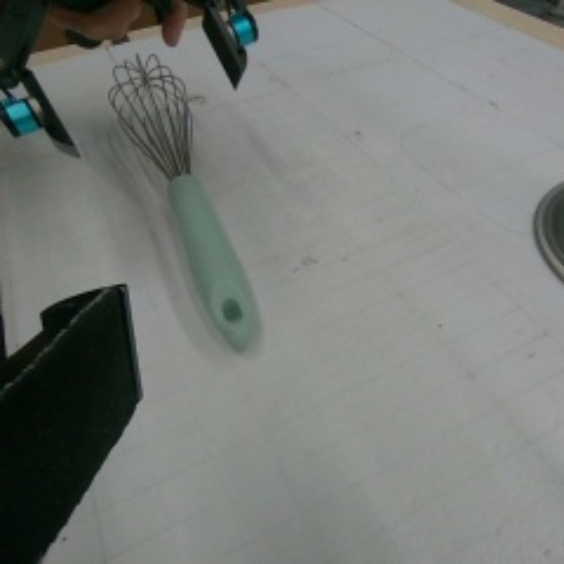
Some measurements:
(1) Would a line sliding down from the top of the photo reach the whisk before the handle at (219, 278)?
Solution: yes
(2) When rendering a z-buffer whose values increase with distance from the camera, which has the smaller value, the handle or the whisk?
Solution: the handle
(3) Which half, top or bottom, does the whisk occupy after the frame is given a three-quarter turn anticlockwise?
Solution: top
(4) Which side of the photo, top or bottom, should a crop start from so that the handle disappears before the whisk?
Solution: bottom
